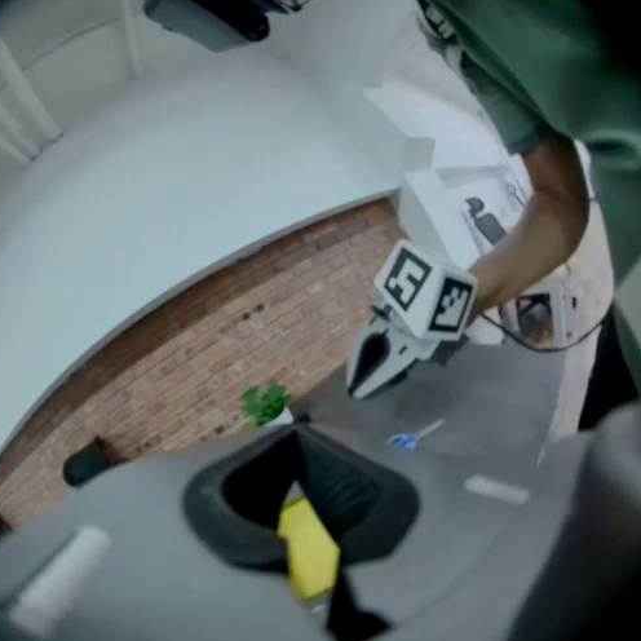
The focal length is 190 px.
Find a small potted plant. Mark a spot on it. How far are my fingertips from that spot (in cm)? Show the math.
Where the fingertips would meet: at (306, 418), depth ≈ 11.0 cm
Small potted plant: at (266, 407), depth ≈ 61.2 cm
Ahead = object depth - fingertip depth = 61.2 - 11.0 = 50.2 cm
Right of the fingertips ≈ -9.5 cm
Down from the fingertips ≈ 20.5 cm
Distance = √(ahead² + right² + down²) = √(50.2² + (-9.5)² + 20.5²) = 55.1 cm
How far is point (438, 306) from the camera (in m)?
0.143
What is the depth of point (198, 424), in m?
0.761
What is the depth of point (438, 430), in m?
0.350
